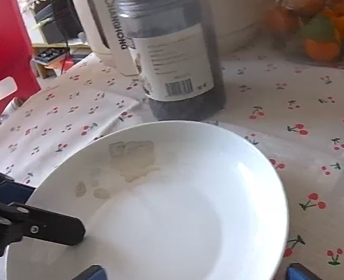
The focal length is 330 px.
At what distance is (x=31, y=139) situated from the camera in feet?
1.13

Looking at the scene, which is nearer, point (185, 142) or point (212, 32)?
point (185, 142)

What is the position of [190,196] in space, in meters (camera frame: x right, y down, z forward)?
(0.012, 0.037, 0.219)

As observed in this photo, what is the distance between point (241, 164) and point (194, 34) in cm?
10.8

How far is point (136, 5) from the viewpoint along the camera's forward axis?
0.764ft

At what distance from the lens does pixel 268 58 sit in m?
0.35

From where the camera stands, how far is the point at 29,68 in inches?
20.22

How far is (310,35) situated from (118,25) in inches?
7.38

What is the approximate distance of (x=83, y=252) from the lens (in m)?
0.20

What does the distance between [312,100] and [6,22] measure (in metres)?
0.46

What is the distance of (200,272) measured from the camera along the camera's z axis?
0.571 ft

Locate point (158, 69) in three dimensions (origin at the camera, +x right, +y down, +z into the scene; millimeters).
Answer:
(-12, -56, 261)

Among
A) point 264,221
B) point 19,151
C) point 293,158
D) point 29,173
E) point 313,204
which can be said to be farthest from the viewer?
point 19,151

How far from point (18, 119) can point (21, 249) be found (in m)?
0.25

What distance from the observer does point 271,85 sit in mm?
307

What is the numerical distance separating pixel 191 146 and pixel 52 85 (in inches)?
11.22

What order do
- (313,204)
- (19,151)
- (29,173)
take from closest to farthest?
(313,204) < (29,173) < (19,151)

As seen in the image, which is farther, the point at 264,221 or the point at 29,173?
the point at 29,173

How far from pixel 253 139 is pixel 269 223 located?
100mm

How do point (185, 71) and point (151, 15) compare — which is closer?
point (151, 15)

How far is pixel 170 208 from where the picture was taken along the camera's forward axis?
21.5 centimetres

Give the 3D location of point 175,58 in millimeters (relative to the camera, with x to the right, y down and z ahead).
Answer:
(2, -63, 253)

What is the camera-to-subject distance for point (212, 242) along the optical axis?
187 mm
